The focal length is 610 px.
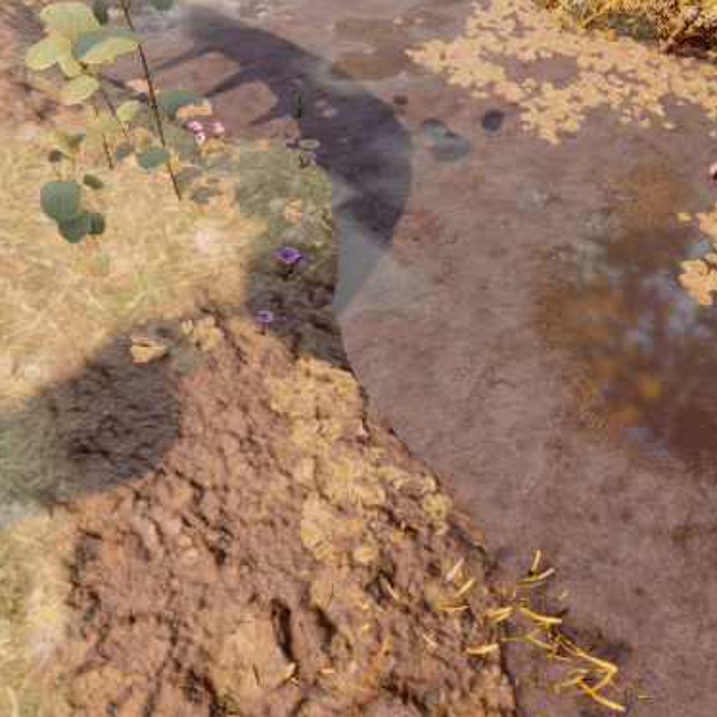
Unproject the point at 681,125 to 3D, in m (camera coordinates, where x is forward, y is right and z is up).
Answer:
(7.31, 4.03, 2.91)

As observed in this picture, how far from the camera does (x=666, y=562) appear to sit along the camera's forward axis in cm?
433

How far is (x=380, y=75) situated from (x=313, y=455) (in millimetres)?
5446

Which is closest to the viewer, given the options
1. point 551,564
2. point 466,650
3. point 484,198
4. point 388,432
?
point 466,650

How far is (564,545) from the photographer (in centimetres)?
441

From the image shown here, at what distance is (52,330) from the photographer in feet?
16.8

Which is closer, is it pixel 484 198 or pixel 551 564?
pixel 551 564

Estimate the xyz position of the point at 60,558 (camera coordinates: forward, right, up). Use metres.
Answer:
(4.07, -1.88, -1.26)

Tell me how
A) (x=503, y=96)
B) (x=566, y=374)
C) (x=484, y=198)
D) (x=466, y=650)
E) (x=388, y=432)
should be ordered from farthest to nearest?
(x=503, y=96)
(x=484, y=198)
(x=566, y=374)
(x=388, y=432)
(x=466, y=650)

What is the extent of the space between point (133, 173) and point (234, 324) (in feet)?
7.31

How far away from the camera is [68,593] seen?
3.96m

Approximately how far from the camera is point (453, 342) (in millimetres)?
5430

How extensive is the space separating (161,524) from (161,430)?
2.45 ft

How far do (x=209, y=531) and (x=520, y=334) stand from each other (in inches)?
121

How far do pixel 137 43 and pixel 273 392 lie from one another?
2.85m

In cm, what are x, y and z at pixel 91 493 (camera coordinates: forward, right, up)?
(438, -183, -92)

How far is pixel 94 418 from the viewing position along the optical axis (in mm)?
4721

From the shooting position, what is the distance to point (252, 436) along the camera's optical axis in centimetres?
478

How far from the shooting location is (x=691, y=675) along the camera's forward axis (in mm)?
3933

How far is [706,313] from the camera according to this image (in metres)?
5.62

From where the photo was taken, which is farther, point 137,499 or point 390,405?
point 390,405

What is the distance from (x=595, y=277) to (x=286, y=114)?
162 inches

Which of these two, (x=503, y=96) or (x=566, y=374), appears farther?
(x=503, y=96)
